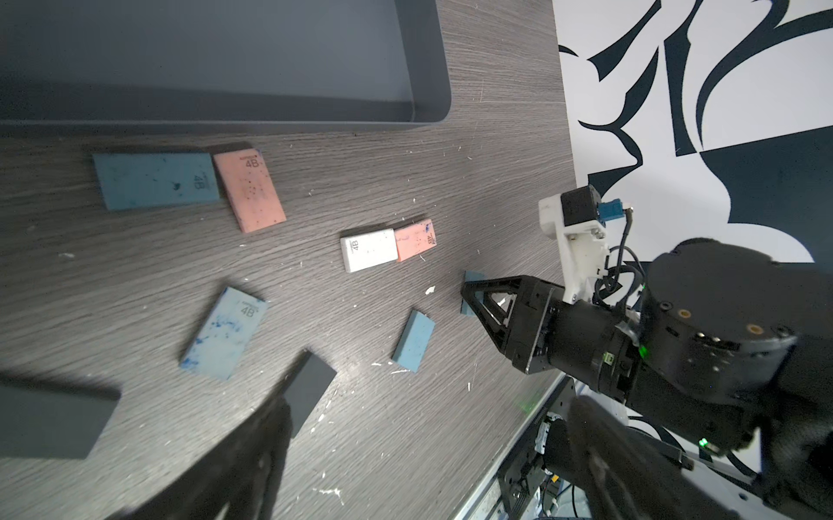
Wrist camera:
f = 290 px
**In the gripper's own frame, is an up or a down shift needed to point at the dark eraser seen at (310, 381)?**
In the gripper's own frame, pointing straight at the dark eraser seen at (310, 381) requires the gripper to move down.

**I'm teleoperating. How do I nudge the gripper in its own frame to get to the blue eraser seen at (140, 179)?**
It's 13.9 centimetres left, 5.3 centimetres up and 7.9 centimetres forward in the gripper's frame.

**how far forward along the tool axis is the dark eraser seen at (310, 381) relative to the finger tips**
7.5 centimetres more.

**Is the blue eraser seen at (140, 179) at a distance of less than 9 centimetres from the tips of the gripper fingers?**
Nope

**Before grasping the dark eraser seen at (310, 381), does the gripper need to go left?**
Yep

